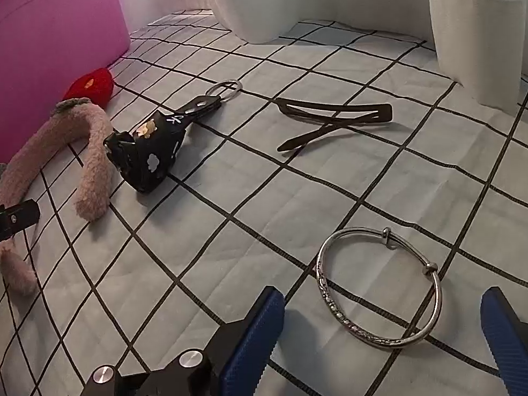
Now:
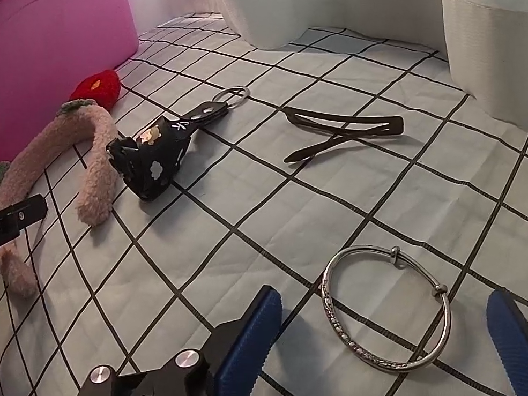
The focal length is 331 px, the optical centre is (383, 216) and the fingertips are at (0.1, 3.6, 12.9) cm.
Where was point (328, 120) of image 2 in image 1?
[319, 109]
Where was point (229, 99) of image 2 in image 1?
[221, 92]
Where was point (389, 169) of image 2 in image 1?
[379, 155]
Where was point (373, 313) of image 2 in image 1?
[366, 291]
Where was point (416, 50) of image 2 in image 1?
[404, 40]
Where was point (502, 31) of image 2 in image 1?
[486, 20]
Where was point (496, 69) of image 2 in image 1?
[482, 57]
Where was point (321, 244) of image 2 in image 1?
[315, 227]
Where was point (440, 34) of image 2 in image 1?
[427, 24]
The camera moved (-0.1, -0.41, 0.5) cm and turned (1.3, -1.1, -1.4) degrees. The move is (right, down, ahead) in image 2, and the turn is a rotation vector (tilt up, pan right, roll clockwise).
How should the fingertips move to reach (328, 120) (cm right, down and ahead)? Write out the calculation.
In image 1: (319, 109)
Lens distortion: small
With the camera's turn undone = (319, 109) rotated by (-1.3, 1.1, 1.4) degrees = (329, 116)
Shift in y = 116 - 120 = -4 px, too small to triangulate
Depth: about 17.0 cm
Right of the camera: about -3.0 cm
Down from the camera: about -5.1 cm
From the fingertips = (right, down, depth) - fingertips = (-3.0, -5.1, 17.0) - (0.1, 3.6, 12.9) = (-3.1, -8.7, 4.1) cm
Between the fingers? no
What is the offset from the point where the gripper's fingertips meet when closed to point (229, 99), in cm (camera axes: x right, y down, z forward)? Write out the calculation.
In image 1: (221, 92)
Lens distortion: too large to triangulate
Depth: about 20.3 cm
Right of the camera: about -10.8 cm
Down from the camera: about -8.2 cm
From the fingertips = (right, down, depth) - fingertips = (-10.8, -8.2, 20.3) - (0.1, 3.6, 12.9) = (-10.9, -11.8, 7.4) cm
Between the fingers? no
